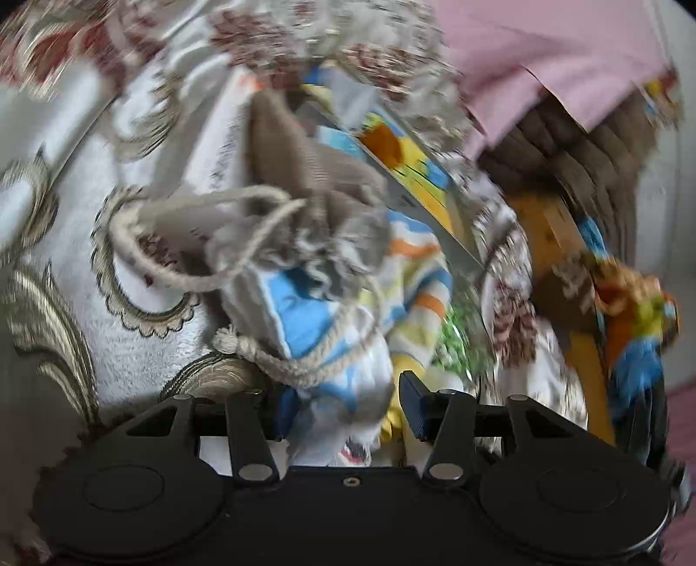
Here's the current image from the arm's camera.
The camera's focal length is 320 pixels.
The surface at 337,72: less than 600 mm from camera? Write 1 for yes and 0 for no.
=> 1
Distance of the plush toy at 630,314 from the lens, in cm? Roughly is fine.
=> The depth is 46 cm.
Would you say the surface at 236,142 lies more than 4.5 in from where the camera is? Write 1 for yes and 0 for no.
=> 1
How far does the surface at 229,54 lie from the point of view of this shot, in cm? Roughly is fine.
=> Roughly 21 cm from the viewpoint.
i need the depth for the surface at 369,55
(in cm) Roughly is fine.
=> Approximately 46 cm.
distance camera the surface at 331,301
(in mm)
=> Its depth is about 136 mm.
